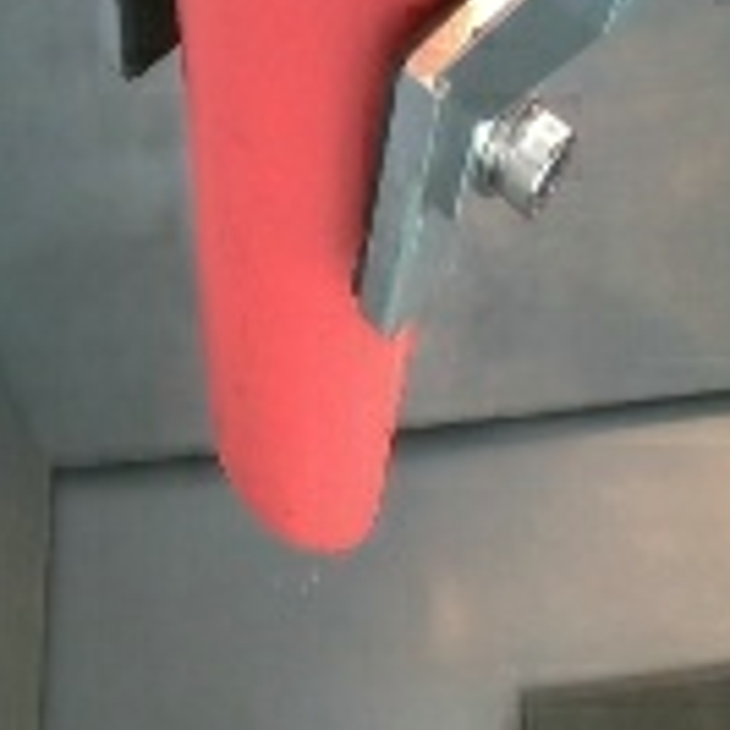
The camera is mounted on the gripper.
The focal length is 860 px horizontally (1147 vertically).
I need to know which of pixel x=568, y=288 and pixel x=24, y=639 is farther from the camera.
Pixel x=568, y=288, I'd say.
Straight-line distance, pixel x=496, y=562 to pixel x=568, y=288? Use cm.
Around 11.4 centimeters, point to point.
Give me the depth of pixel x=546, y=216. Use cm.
Looks like 45.7 centimeters.
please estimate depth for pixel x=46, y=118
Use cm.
Its depth is about 41.0 centimeters.
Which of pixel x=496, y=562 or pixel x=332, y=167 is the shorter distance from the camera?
That's pixel x=332, y=167.
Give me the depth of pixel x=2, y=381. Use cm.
About 41.6 centimeters from the camera.
